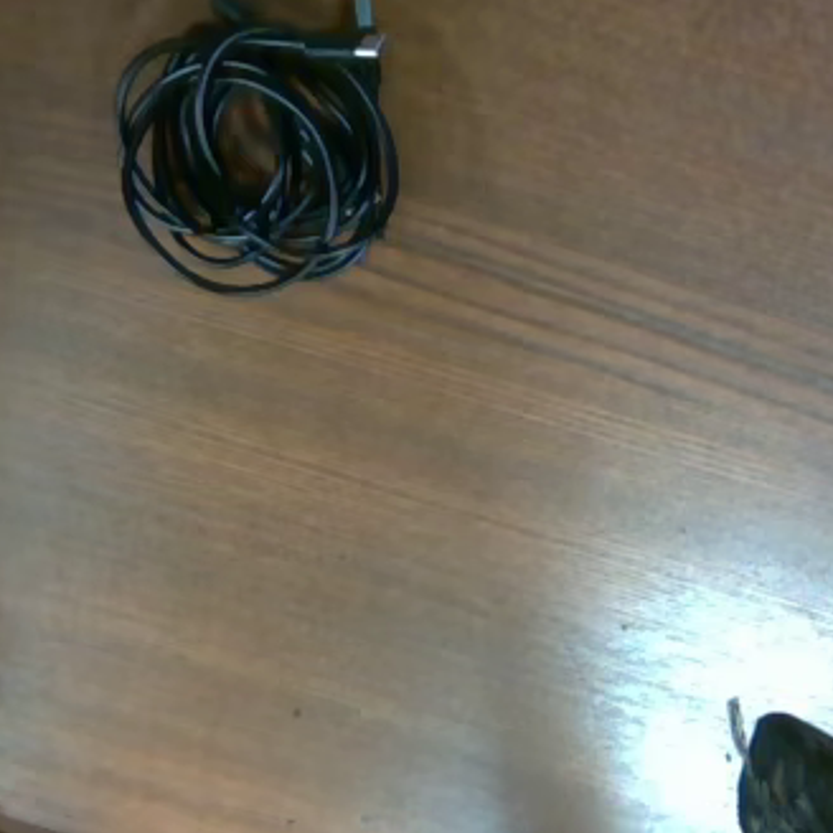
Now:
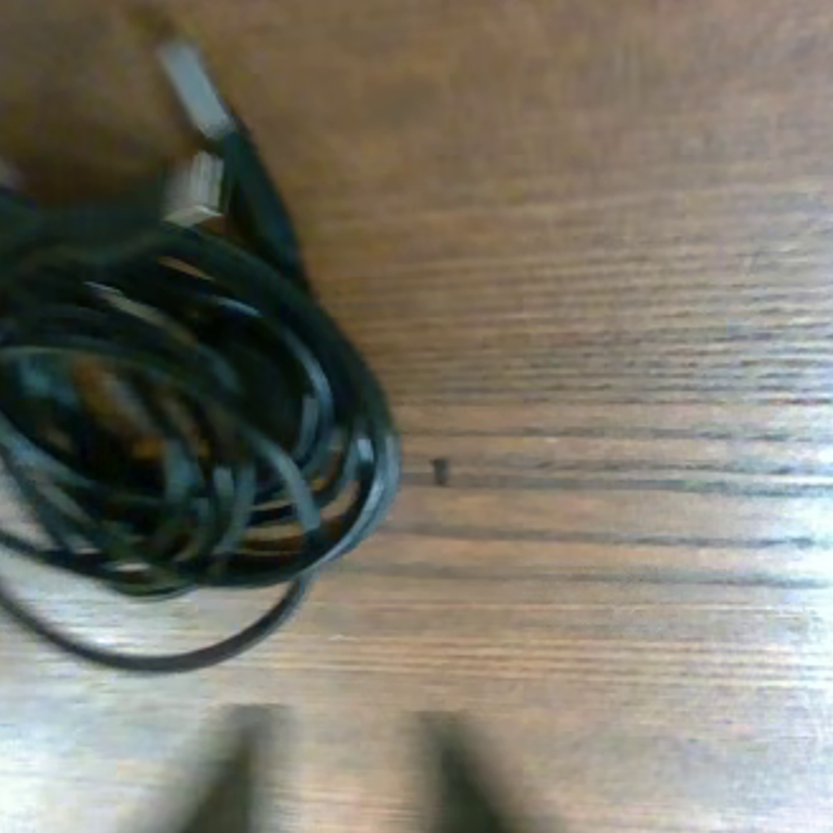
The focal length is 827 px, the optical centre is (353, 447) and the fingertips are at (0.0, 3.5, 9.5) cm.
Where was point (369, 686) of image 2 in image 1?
[291, 359]
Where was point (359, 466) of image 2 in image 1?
[366, 212]
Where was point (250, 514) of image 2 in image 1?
[295, 217]
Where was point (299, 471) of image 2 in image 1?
[338, 200]
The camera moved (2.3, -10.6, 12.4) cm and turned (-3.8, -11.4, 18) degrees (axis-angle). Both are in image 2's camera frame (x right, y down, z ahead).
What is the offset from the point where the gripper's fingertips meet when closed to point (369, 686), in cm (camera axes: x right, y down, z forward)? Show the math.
In image 1: (291, 359)
Lens distortion: small
Corrected for the turn = (291, 359) rotated by (3.8, 11.4, -18) degrees = (420, 302)
Parallax in y = 302 - 686 = -384 px
Pixels from centre = 302 - 447 = -145 px
Depth = (focal length * move down - pixels from centre * move ahead) / parallax = (827 * (-10.6) - (-145) * 12.4) / (-384) = (-8766.2 - (-1798)) / (-384) = -6968.2 / (-384) = 18.1 cm
Right of the camera = (x - centre x) * depth / focal length = (369 - 353) * 18.1 / 827 = 0.4 cm
Down from the camera = (y - centre y) * depth / focal length = (686 - 447) * 18.1 / 827 = 5.2 cm
From the fingertips = (right, down, depth) - fingertips = (0.4, 5.2, 18.1) - (0.0, 3.5, 9.5) = (0.4, 1.7, 8.6) cm
Between the fingers? no
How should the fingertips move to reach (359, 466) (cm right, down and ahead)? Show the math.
In image 1: (366, 212)
Lens distortion: small
Corrected for the turn = (366, 212) rotated by (3.8, 11.4, -18) degrees = (447, 130)
Parallax in y = 130 - 466 = -336 px
Pixels from centre = 130 - 447 = -317 px
Depth = (focal length * move down - pixels from centre * move ahead) / parallax = (827 * (-10.6) - (-317) * 12.4) / (-336) = (-8766.2 - (-3930.8)) / (-336) = -4835.4 / (-336) = 14.4 cm
Right of the camera = (x - centre x) * depth / focal length = (359 - 353) * 14.4 / 827 = 0.1 cm
Down from the camera = (y - centre y) * depth / focal length = (466 - 447) * 14.4 / 827 = 0.3 cm
From the fingertips = (right, down, depth) - fingertips = (0.1, 0.3, 14.4) - (0.0, 3.5, 9.5) = (0.1, -3.2, 4.9) cm
Between the fingers? no
